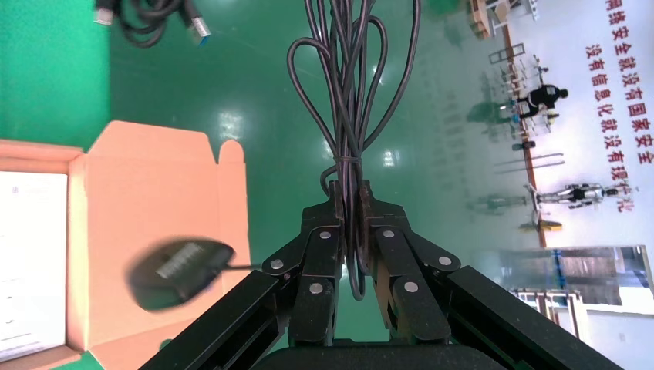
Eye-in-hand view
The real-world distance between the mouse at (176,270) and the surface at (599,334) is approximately 5.07 metres.
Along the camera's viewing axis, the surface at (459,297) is 0.09 metres out.
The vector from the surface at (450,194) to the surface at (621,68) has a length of 3.20 metres.
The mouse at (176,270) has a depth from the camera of 0.46 metres.
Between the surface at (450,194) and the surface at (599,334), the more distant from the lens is the surface at (599,334).
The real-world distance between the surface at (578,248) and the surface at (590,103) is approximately 1.64 metres.
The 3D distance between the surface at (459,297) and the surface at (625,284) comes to 4.93 metres.
